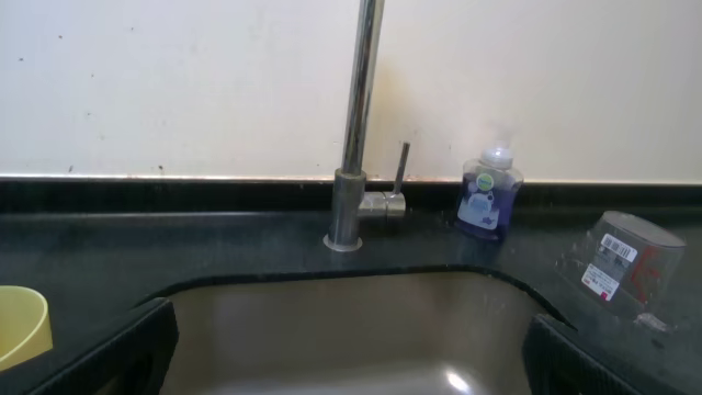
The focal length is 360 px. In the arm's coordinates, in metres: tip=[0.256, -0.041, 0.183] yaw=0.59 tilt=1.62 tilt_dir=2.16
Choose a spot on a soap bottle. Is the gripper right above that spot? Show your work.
Soap bottle: at (487, 198)
Where the gripper would land: below the image
Gap right in the image ≈ 0.190 m
Gap up in the image ≈ 0.375 m
Image right, in the arm's axes = (cos(yaw), sin(yaw)) = (cos(0.59), sin(0.59)) = (0.831, 0.556)
Image up, in the arm's axes = (-sin(yaw), cos(yaw)) = (-0.556, 0.831)
Move = gap right × image right + gap up × image up = 0.190 × (0.831, 0.556) + 0.375 × (-0.556, 0.831) = (-0.051, 0.417) m
Target = tip + move = (0.256, -0.041) + (-0.051, 0.417) = (0.205, 0.376) m
Length of the move = √((-0.051)² + 0.417²) = 0.420 m
Lined up (within 0.02 m)? 0.420 ≥ 0.02, so no
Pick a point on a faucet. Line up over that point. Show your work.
Faucet: at (357, 131)
Where the gripper would land: below the image
Gap right in the image ≈ 0.004 m
Gap up in the image ≈ 0.306 m
Image right, in the arm's axes = (cos(yaw), sin(yaw)) = (cos(0.59), sin(0.59)) = (0.831, 0.556)
Image up, in the arm's axes = (-sin(yaw), cos(yaw)) = (-0.556, 0.831)
Move = gap right × image right + gap up × image up = 0.004 × (0.831, 0.556) + 0.306 × (-0.556, 0.831) = (-0.167, 0.257) m
Target = tip + move = (0.256, -0.041) + (-0.167, 0.257) = (0.089, 0.216) m
Length of the move = √((-0.167)² + 0.257²) = 0.306 m
Lined up before moving (within 0.02 m)? 0.306 ≥ 0.02, so no
